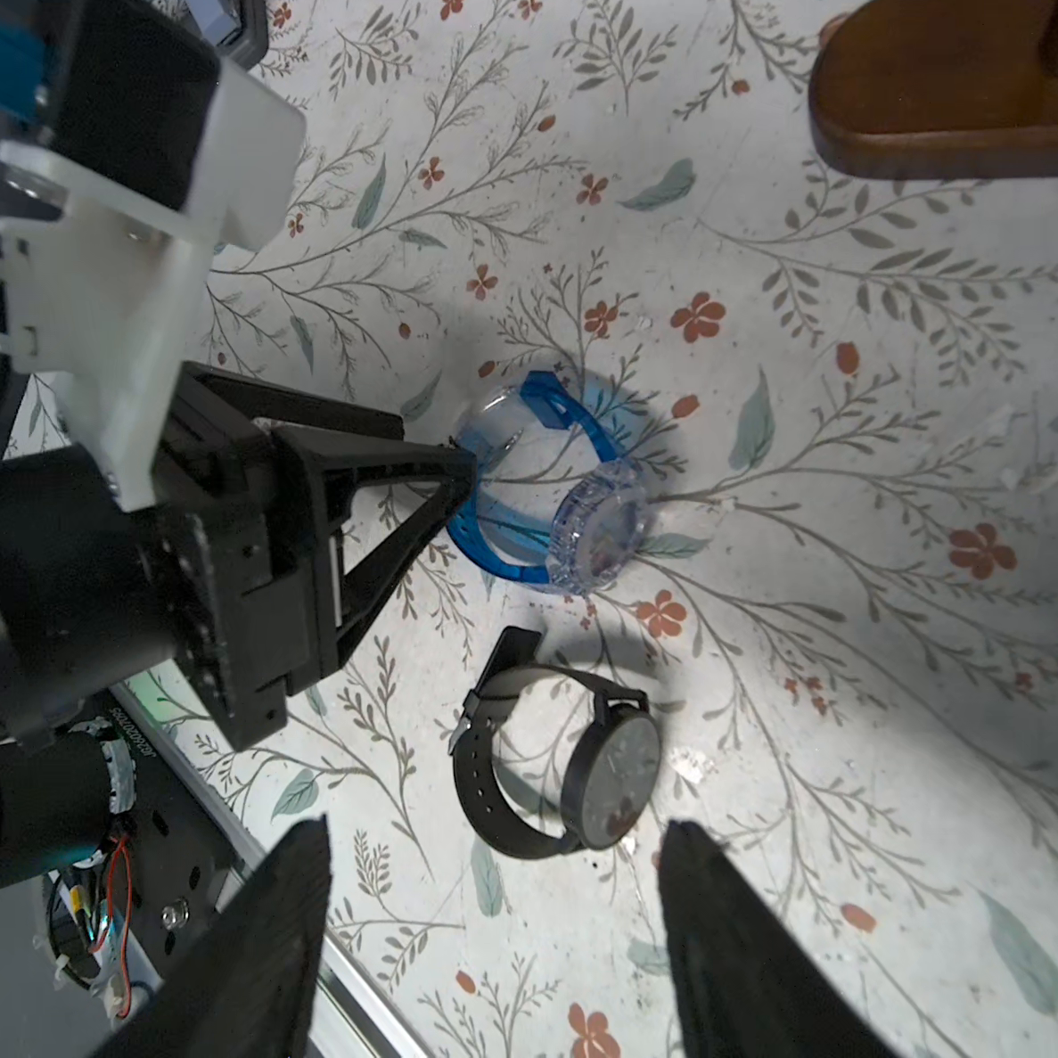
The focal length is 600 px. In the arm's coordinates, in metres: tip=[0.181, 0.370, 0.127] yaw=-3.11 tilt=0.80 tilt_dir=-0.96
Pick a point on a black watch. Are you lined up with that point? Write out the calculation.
Black watch: at (610, 777)
Spot straight below the gripper: (681, 741)
Gap right in the picture ≈ -0.013 m
Gap up in the picture ≈ -0.006 m
Picture right, in the arm's axes = (cos(yaw), sin(yaw)) = (cos(-3.11), sin(-3.11)) = (-1.000, -0.032)
Picture up, in the arm's axes = (-sin(yaw), cos(yaw)) = (0.032, -1.000)
Move = gap right · picture right + gap up · picture up = -0.013 · (-1.000, -0.032) + (-0.006) · (0.032, -1.000) = (0.013, 0.006) m
Goal = tip + move = (0.181, 0.370) + (0.013, 0.006) = (0.194, 0.376) m
Length of the move = √(0.013² + 0.006²) = 0.014 m
Lined up (within 0.02 m)? 0.014 < 0.02, so yes
